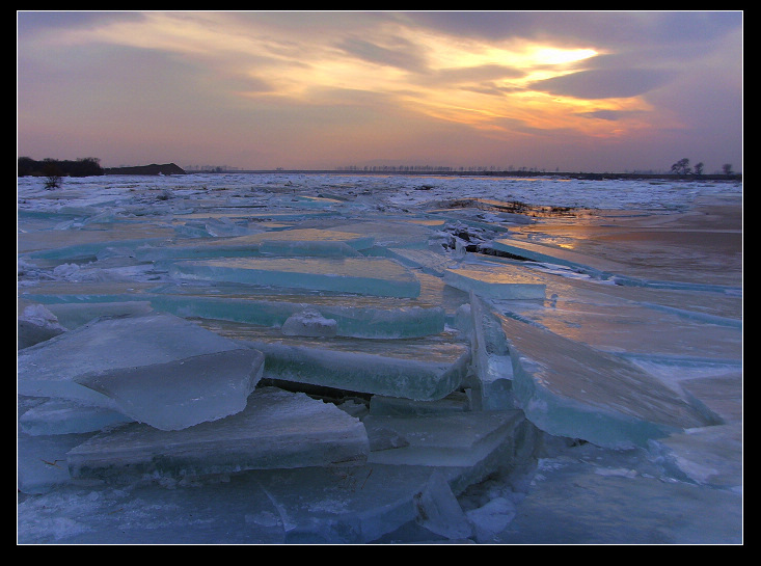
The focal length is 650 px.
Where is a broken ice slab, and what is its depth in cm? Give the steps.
Location: (242, 509)
Edges: (18, 518), (454, 500)
Apparent span = √((454 - 18)² + (518 - 500)²) = 436 px
Physical span ≈ 136.3 cm
Depth = focal length × physical span / apparent span = 650 × 136.3 / 436 = 203.2 cm
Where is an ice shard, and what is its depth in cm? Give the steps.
Location: (230, 441)
Edges: (66, 458), (363, 427)
Apparent span = √((363 - 66)² + (458 - 427)²) = 299 px
Physical span ≈ 95.4 cm
Depth = focal length × physical span / apparent span = 650 × 95.4 / 299 = 207.4 cm
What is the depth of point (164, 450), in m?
2.08
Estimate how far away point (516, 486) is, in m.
2.28
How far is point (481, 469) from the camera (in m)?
2.31
